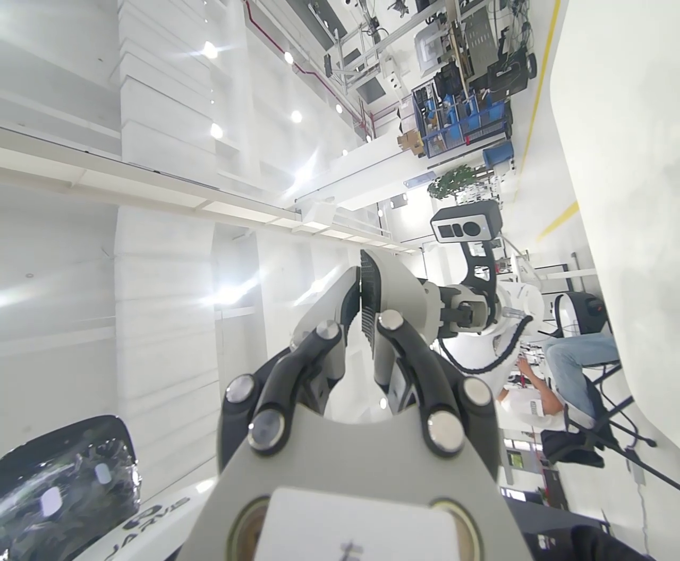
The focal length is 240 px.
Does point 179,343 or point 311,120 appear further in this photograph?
point 311,120

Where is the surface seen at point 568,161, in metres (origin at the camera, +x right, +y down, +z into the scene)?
(0.391, -0.189, 0.445)

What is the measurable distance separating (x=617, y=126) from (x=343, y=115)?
765.1 centimetres

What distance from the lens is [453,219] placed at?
0.856ft

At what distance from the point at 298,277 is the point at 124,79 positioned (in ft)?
14.550

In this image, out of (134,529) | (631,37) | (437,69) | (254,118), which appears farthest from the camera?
(254,118)

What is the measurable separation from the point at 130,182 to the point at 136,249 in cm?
111.2

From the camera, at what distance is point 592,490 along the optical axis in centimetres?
322.6

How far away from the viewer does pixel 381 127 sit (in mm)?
6993

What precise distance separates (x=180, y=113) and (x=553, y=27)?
4953 millimetres

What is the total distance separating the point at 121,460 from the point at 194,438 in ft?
16.018

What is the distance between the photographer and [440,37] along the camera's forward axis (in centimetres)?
333.5

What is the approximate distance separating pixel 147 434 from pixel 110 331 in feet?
5.361

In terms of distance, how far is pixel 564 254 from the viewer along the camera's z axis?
3012 millimetres

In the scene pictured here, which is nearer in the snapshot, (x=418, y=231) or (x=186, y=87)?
(x=186, y=87)

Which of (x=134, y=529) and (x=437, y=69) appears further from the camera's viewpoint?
(x=437, y=69)

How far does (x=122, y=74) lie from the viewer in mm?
3247

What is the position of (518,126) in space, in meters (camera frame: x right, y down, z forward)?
(2.575, -2.216, 3.846)

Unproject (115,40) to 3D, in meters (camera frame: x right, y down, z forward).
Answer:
(-3.330, -3.017, 3.173)

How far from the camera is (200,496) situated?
0.978ft

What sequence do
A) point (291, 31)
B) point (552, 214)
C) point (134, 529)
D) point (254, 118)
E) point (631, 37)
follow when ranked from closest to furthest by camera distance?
point (631, 37), point (134, 529), point (552, 214), point (254, 118), point (291, 31)

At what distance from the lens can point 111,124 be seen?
3.248 meters

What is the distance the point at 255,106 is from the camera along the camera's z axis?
16.686ft
